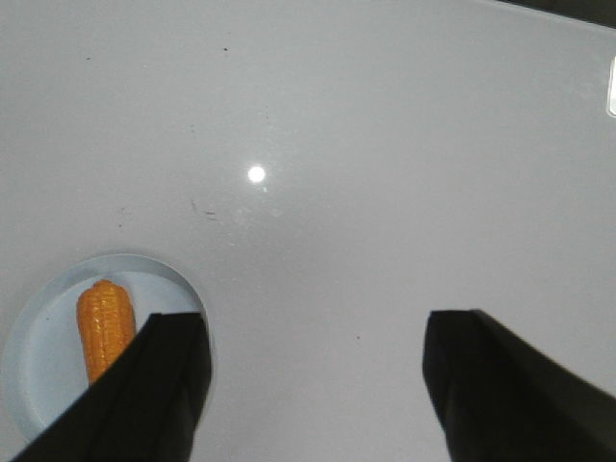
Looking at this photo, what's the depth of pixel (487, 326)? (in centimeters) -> Roughly 10.0 centimetres from the viewpoint.
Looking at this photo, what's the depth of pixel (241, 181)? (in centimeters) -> Roughly 51.5 centimetres from the viewpoint.
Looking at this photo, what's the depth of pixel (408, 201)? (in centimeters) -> Roughly 51.3 centimetres from the viewpoint.
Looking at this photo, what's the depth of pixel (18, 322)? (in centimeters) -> Roughly 44.8 centimetres from the viewpoint.
